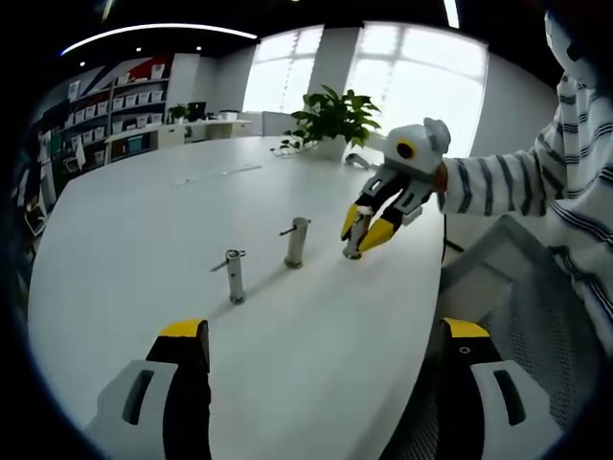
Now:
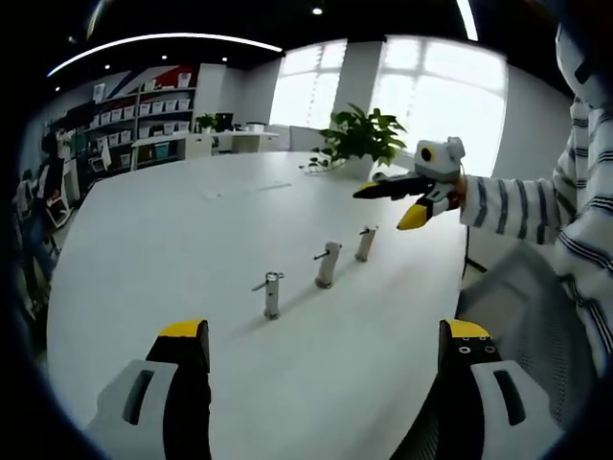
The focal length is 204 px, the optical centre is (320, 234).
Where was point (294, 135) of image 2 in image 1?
[266, 120]
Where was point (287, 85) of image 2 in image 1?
[261, 72]
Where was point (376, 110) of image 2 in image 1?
[350, 91]
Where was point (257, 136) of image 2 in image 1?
[230, 124]
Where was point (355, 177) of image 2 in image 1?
[328, 158]
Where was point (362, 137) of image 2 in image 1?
[335, 118]
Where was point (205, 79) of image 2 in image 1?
[178, 69]
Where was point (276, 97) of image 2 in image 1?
[249, 84]
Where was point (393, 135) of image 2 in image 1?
[366, 116]
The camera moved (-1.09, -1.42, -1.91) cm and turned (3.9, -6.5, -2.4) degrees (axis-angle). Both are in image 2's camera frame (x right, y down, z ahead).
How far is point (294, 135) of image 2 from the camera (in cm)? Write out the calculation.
In image 1: (266, 120)
Lens distortion: too large to triangulate
Depth by eye ≈ 161.6 cm
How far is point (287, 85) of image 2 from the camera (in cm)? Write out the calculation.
In image 1: (261, 72)
Lens distortion: too large to triangulate
Depth by eye ≈ 338.6 cm
